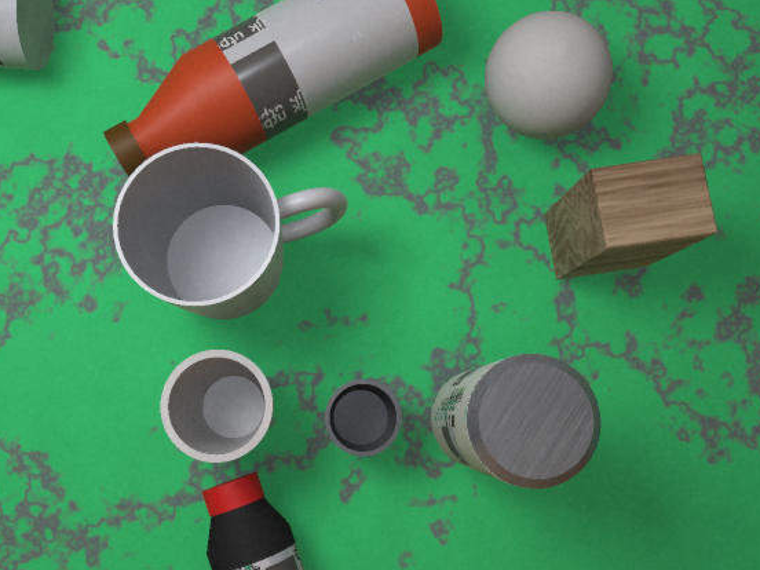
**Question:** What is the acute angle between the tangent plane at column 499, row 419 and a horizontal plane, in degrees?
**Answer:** around 0°

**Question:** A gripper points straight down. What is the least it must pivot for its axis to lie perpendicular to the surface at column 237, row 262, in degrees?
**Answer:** around 0°

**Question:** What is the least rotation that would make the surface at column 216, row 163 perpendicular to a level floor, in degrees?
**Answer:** around 2°

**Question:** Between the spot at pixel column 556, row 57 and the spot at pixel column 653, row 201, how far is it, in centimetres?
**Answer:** around 9cm

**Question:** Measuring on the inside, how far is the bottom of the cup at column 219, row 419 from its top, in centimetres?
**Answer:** around 7cm

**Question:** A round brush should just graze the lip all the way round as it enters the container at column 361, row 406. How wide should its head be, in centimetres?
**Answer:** around 3cm

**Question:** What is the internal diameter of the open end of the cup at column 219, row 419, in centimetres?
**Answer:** around 5cm

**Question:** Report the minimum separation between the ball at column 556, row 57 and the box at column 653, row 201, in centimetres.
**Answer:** around 3cm

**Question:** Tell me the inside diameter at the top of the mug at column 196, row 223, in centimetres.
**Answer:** around 7cm

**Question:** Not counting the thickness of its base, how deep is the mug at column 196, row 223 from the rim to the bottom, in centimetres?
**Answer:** around 9cm

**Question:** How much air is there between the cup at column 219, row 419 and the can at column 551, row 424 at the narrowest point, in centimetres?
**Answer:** around 8cm

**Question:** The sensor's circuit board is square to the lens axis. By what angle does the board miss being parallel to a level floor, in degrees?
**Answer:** around 9°

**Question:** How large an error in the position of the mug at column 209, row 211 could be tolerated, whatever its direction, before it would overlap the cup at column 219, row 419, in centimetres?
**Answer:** around 2cm

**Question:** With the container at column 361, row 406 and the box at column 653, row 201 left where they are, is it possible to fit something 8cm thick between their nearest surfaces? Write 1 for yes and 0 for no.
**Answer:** 1

